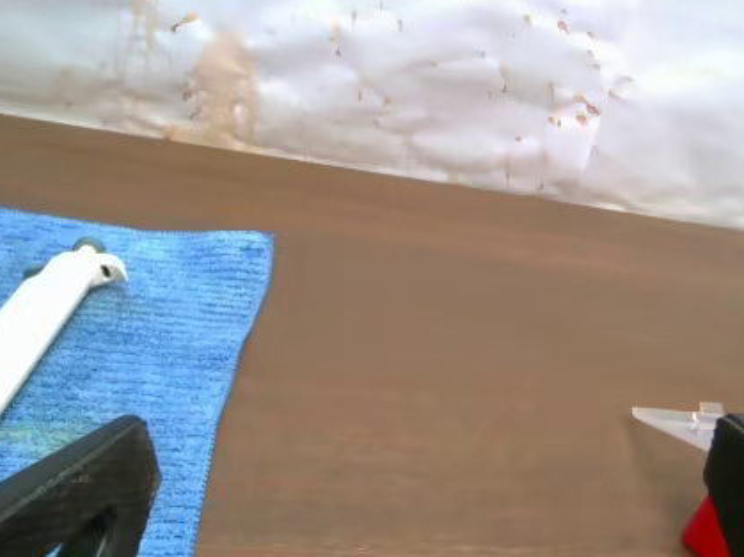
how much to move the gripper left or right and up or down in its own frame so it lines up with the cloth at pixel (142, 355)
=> To center the cloth at pixel (142, 355) on the tool axis, the gripper moves 17.0 centimeters to the left and 13.2 centimeters down.
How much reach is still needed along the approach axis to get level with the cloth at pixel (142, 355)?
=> Approximately 18.2 centimeters.
